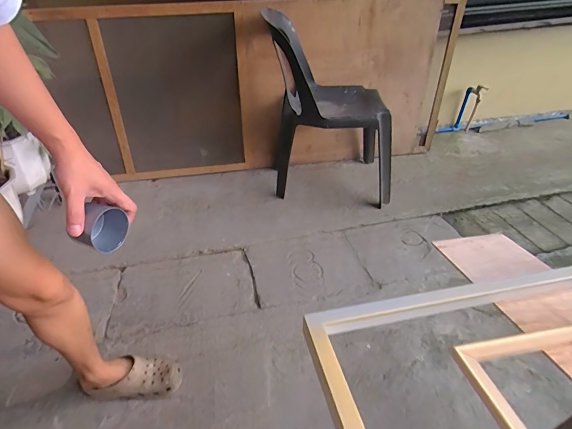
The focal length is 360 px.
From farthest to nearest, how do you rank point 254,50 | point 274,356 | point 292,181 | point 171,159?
point 171,159
point 292,181
point 254,50
point 274,356

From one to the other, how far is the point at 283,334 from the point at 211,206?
0.757 m

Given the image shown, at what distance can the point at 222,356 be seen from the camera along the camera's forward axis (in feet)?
3.481

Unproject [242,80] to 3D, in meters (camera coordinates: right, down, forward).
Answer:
(-0.205, -0.625, 1.669)

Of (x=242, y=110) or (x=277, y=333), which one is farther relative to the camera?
(x=242, y=110)

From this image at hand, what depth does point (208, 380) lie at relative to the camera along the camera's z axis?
1.008 meters

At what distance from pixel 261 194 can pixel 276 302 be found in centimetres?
64.4

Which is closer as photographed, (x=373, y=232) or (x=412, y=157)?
(x=373, y=232)

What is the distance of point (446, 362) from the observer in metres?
1.046

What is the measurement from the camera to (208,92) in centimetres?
177.6

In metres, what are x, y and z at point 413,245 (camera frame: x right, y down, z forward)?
(0.495, 0.119, 1.436)

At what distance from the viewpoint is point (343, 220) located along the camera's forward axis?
5.211 feet

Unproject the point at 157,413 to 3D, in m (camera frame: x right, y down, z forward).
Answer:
(-0.323, 0.495, 0.925)

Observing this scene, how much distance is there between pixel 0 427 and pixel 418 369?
42.27 inches

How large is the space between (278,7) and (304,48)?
0.670 ft

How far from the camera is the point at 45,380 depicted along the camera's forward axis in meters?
0.995

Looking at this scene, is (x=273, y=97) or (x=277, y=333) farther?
(x=273, y=97)

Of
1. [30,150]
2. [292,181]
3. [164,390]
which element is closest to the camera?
[164,390]

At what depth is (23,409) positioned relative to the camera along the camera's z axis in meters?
0.933

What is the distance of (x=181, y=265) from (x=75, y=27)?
1.041 m

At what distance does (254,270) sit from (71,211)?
2.919 feet

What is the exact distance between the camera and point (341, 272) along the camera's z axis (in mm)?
1306

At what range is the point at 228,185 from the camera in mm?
1813
